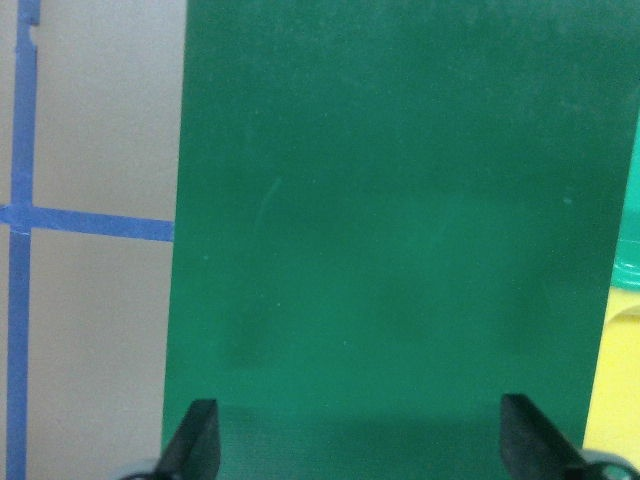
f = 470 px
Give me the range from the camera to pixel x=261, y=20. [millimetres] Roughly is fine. It's roughly 147 mm from the lens.
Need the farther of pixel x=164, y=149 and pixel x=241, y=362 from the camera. Pixel x=164, y=149 is further away.
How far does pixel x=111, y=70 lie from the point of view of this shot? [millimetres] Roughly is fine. Around 214 mm.
